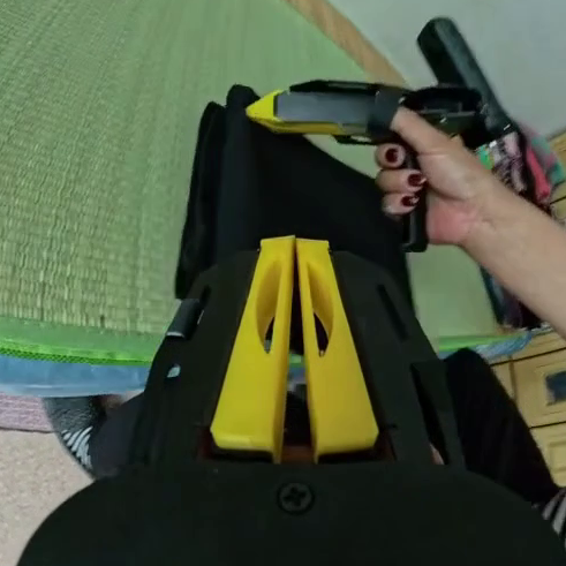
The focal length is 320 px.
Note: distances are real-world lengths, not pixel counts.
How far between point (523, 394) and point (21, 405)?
94.02 inches

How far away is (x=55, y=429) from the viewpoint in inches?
25.39

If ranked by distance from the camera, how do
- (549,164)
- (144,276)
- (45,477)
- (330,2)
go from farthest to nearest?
(549,164) → (330,2) → (45,477) → (144,276)

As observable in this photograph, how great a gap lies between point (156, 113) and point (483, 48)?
1.53m

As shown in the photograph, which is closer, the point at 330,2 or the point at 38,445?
the point at 38,445

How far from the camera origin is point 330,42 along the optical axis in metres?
0.76

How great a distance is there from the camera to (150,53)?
32.8 centimetres

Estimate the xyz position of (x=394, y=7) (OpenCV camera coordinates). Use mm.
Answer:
(424, -1040, 905)

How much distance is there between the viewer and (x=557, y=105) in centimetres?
128.6

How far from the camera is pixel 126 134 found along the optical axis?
282 millimetres

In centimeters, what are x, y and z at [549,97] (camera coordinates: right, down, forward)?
(150.7, -101.3, 124.7)

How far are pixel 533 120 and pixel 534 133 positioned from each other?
1.040ft

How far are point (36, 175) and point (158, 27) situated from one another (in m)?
0.30

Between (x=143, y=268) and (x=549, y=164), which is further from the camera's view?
(x=549, y=164)

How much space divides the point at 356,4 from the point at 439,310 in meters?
1.12

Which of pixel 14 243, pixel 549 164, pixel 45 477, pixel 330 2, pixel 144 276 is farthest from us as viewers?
pixel 549 164

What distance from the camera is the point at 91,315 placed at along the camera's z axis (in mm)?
218

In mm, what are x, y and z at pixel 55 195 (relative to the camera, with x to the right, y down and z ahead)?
(-187, -67, 221)

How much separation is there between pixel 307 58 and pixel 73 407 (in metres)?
0.98

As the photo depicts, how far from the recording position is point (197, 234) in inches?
10.52

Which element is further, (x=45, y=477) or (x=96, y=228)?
(x=45, y=477)

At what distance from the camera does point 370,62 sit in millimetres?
952

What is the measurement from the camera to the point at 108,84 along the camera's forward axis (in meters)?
0.28
